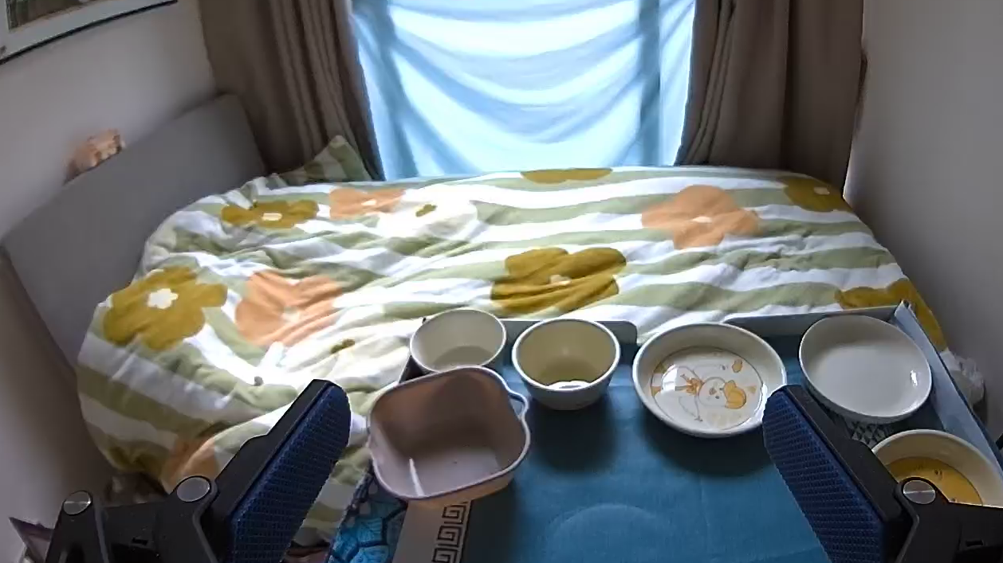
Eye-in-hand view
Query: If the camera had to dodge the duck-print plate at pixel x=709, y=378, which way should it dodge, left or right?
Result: left
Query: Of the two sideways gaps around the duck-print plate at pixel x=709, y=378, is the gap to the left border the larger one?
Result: yes
